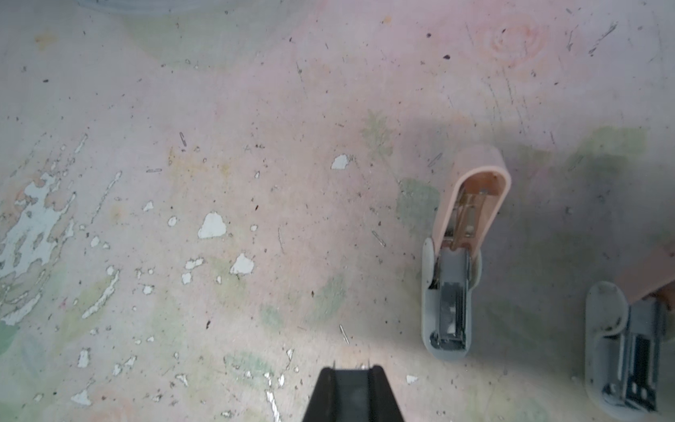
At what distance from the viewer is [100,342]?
0.195 metres

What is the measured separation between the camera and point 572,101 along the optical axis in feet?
0.567

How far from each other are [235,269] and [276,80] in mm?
133

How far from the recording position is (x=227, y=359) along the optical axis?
0.178 meters

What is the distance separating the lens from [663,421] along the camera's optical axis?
0.441 feet

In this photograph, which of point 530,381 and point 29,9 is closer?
point 530,381

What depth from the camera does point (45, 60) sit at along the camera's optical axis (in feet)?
0.819

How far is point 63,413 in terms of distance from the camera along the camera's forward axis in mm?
190

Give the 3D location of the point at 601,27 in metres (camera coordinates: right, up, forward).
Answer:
(0.175, 0.114, 0.179)

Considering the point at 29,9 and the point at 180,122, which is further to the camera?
the point at 29,9

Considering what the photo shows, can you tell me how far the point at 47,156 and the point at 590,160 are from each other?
1.301ft

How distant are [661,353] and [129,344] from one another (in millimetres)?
332

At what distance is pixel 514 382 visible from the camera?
0.488ft

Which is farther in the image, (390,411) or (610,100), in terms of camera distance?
(610,100)

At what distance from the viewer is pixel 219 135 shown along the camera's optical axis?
20.9cm

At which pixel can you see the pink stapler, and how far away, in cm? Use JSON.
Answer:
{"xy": [453, 274], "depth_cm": 14.7}

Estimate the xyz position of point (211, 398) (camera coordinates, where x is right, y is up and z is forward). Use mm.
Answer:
(-82, -115, 175)

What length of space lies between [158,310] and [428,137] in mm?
218
